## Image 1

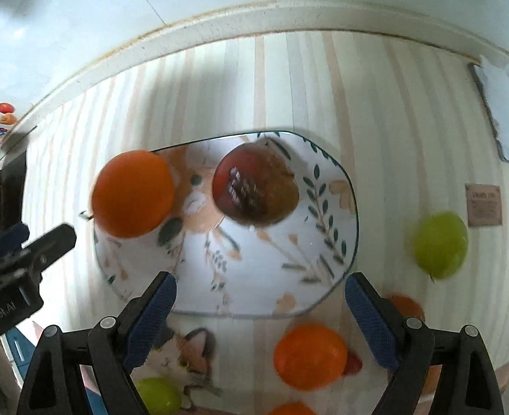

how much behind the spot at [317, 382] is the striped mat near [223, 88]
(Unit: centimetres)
9.0 cm
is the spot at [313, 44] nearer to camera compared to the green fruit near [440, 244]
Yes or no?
No
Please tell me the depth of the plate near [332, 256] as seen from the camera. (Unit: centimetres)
20.3 cm
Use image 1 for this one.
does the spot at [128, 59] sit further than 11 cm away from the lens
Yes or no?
Yes
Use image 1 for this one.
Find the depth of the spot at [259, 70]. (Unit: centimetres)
23.7 cm
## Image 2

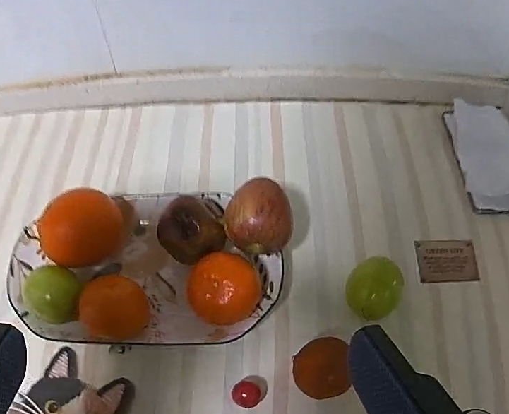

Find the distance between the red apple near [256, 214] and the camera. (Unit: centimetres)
35.7 cm
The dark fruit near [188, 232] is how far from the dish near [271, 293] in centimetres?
9.2 cm
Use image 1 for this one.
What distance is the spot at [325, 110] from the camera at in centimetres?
21.7 cm
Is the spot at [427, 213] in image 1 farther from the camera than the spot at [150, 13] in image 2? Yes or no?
No
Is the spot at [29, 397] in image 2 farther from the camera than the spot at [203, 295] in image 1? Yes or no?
Yes
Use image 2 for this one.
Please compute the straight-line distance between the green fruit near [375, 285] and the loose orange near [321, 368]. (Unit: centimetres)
8.7 cm
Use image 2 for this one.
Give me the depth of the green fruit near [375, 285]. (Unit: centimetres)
36.8 cm
